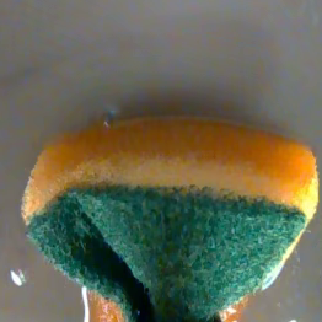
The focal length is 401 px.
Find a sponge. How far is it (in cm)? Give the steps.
Position in the image: (171, 219)
Edge pixels: (170, 118), (170, 320)
Span in the image = 320 - 118 = 202 px
Physical span: about 4.1 cm
Depth = focal length * physical span / span in the image = 401 * 4.1 / 202 = 8.1 cm
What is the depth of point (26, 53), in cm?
8.7
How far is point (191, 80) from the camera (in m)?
0.087
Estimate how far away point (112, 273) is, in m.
0.084
